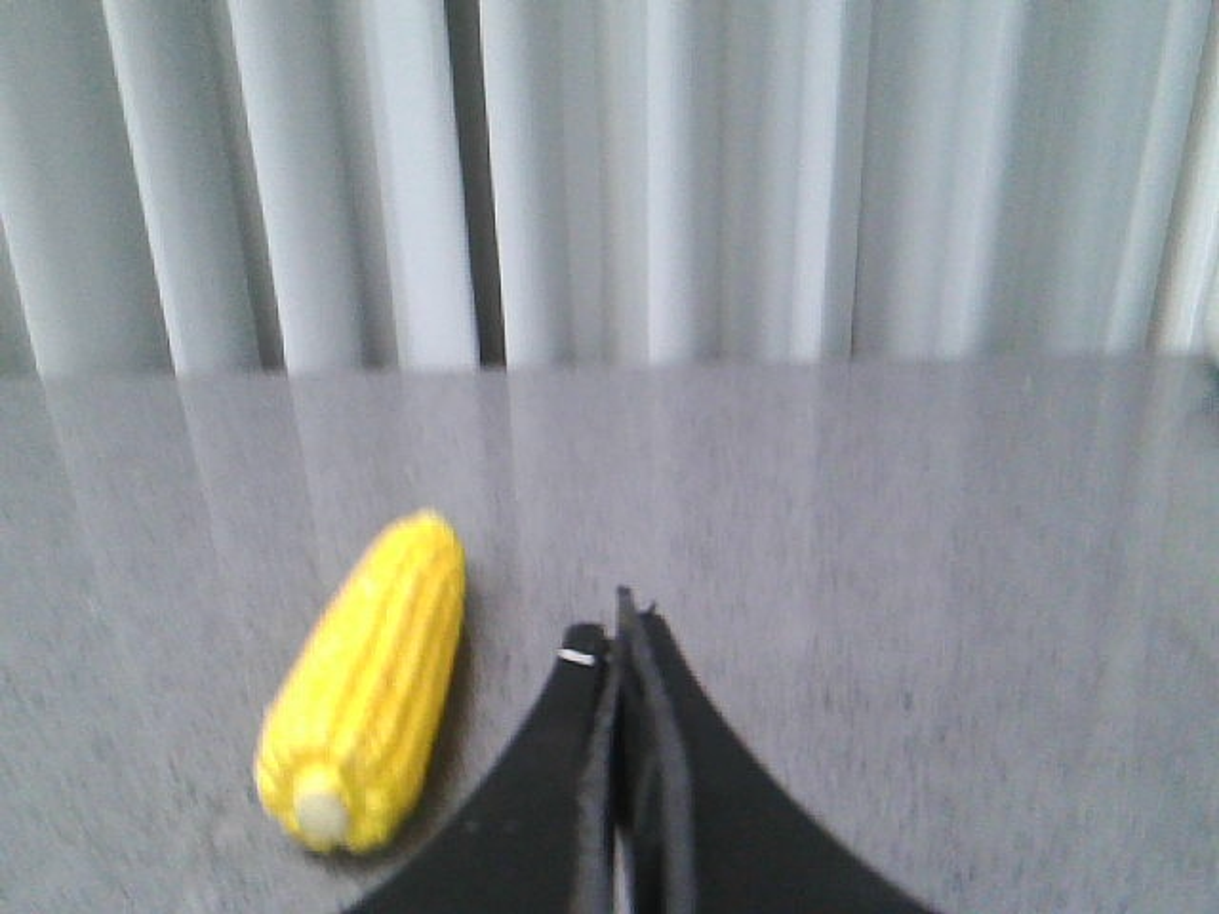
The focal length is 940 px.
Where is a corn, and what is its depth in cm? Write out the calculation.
Position in the image: (372, 675)
Opposite edges: (298, 661), (447, 701)
Span in the image = √((447 - 298)² + (701 - 661)²) = 154 px
True span ≈ 5.2 cm
Distance from the camera = focal length · true span / span in the image = 940 · 5.2 / 154 = 31.7 cm
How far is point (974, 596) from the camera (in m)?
0.41
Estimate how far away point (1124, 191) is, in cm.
69.9
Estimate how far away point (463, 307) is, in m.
0.73
